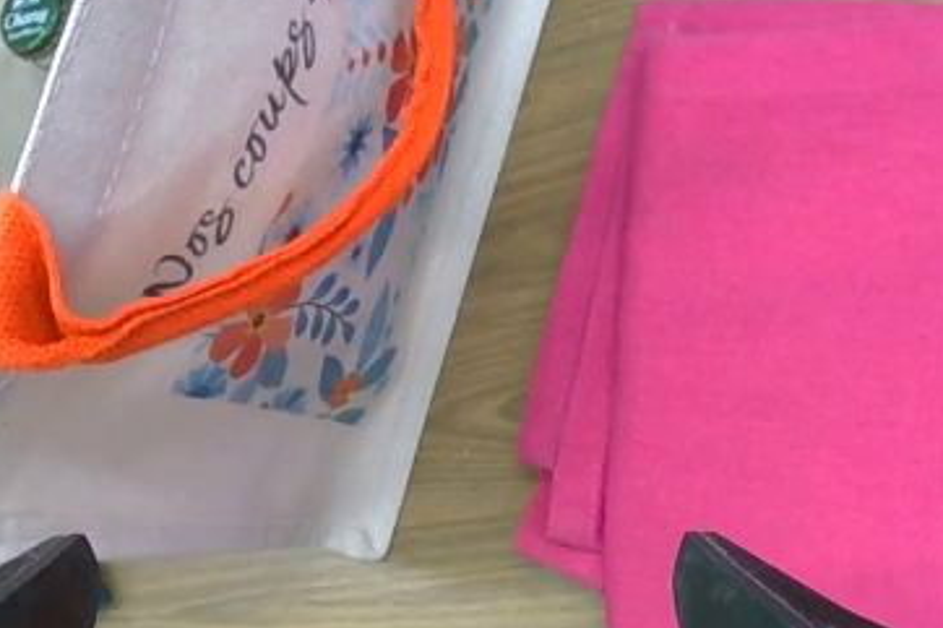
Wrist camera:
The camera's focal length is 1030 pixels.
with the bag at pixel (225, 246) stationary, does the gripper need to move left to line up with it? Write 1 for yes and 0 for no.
1
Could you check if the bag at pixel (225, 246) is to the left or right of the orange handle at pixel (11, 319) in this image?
right
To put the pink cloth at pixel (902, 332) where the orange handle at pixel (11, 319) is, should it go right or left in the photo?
left
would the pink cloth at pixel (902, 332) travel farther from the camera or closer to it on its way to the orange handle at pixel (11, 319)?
closer
